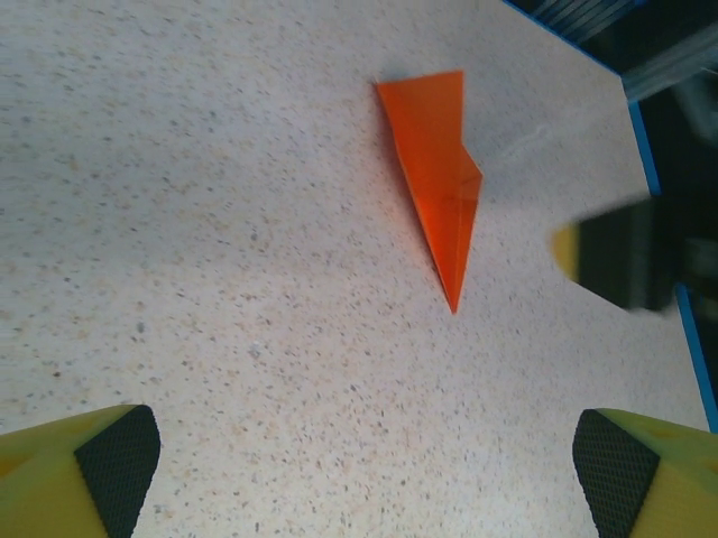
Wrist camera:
> What's the distance from my viewpoint to the surface at (329, 383)? Reply in plain English.
Judging by eye, the surface at (329, 383) is 0.282 m from the camera.
> Using depth, how far is the surface at (560, 257) from the surface at (620, 228)? Reply in plain English.
A straight line from the surface at (560, 257) to the surface at (620, 228) would be 0.040 m long.
> Tell me which of the surface at (603, 104) and the surface at (49, 37) sits nearer to the lens. Reply in plain English.
The surface at (603, 104) and the surface at (49, 37) differ in depth, and the closer of them is the surface at (49, 37).
> Which has more distance from the camera: the surface at (177, 216) or the surface at (620, 228)? Reply in plain English.
Seen from the camera, of the surface at (620, 228) and the surface at (177, 216) the further one is the surface at (177, 216).
> how far away is the surface at (560, 257) from the camera in this shot
Reply in plain English.
Along the camera's viewing axis, the surface at (560, 257) is 0.253 m out.
> Where along the depth axis is the surface at (702, 202), counting from the camera? Reply in plain English.
Seen from the camera, the surface at (702, 202) lies at a depth of 0.199 m.
> From the surface at (49, 37), how far is the surface at (177, 216)? Reply in plain English.
Straight-line distance, the surface at (49, 37) to the surface at (177, 216): 0.116 m.
> Please compute the straight-line distance between the surface at (329, 383) and the surface at (603, 104). Reply in plain English.
Measured point to point, the surface at (329, 383) and the surface at (603, 104) are 0.622 m apart.
